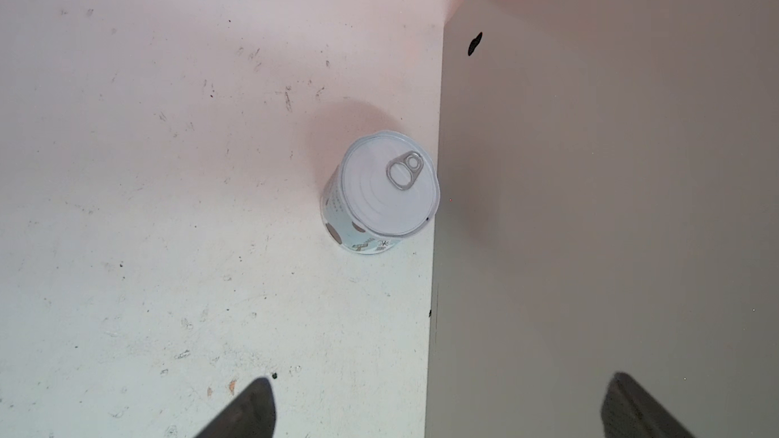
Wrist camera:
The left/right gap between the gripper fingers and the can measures 3.4 cm to the left.
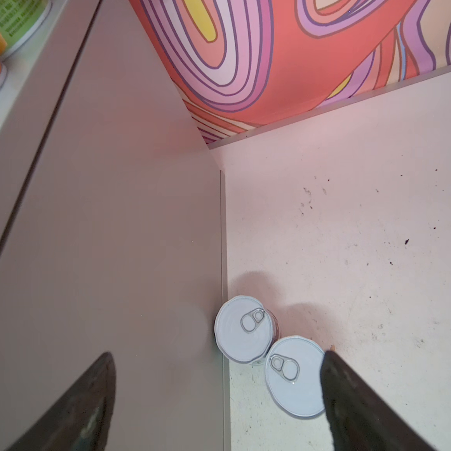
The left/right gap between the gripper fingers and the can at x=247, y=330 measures 4.5 cm to the right.
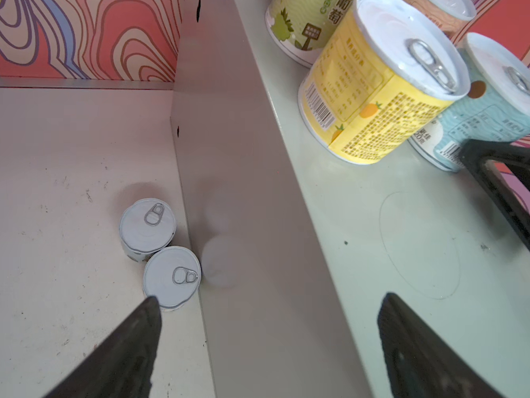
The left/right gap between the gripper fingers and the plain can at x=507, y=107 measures 14.9 cm to the right.
